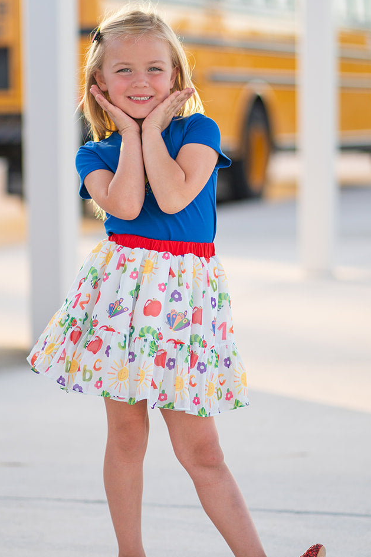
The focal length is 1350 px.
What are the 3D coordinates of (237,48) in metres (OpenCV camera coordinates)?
(0.57, -2.49, 14.65)

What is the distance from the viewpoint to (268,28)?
1540 cm

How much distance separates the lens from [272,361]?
6021 mm

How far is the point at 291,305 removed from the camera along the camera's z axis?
7.61 meters

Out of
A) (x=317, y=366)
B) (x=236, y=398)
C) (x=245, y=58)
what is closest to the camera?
(x=236, y=398)

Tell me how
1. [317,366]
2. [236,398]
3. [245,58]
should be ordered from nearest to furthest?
[236,398], [317,366], [245,58]

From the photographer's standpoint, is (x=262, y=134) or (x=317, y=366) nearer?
(x=317, y=366)

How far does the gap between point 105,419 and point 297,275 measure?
4.05 meters

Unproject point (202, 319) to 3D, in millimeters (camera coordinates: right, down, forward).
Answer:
(37, 90, 2994)

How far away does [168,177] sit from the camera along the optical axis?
2.96m

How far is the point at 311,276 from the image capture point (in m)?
8.82

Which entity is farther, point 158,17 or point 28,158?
point 28,158

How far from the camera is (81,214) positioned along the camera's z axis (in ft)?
46.5

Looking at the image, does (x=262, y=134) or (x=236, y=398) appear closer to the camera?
(x=236, y=398)

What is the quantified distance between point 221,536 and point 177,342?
2.84 feet

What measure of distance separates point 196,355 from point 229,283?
18.7 ft

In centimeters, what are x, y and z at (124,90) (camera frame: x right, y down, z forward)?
(-14, -43, 306)

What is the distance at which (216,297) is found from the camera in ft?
10.0

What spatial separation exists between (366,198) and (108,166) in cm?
1321

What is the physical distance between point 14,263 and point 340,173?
526 inches

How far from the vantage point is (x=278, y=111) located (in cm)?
1557

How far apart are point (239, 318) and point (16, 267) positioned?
2.92m

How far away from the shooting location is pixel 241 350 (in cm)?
622
